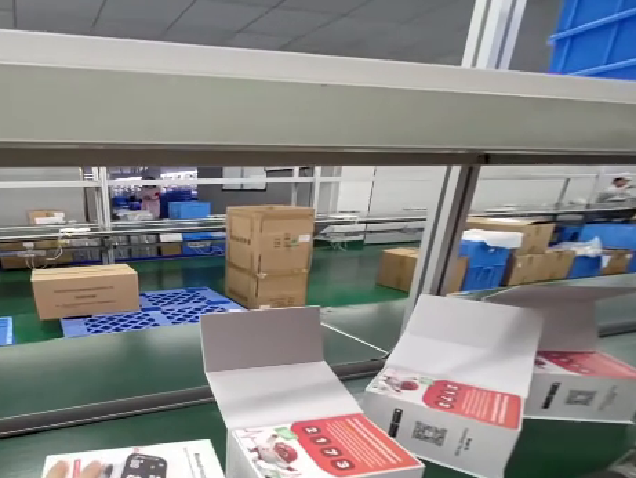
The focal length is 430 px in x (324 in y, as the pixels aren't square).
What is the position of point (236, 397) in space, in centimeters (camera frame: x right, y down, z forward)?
(-8.5, 23.9, 46.4)

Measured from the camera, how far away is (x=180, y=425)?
0.557 meters

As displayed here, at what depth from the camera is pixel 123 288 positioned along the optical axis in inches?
91.63

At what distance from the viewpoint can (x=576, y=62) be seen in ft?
1.978

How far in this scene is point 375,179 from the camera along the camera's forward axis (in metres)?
6.374

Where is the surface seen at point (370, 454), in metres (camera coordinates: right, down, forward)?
(0.055, 0.277, 0.417)

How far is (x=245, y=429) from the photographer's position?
1.391ft

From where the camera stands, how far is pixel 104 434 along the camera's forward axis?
0.495 m

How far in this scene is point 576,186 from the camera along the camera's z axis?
24.174 feet

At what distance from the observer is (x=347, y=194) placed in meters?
6.000

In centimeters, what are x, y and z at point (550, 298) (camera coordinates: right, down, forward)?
(34.3, 13.0, 80.2)

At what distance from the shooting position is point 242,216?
3007 mm
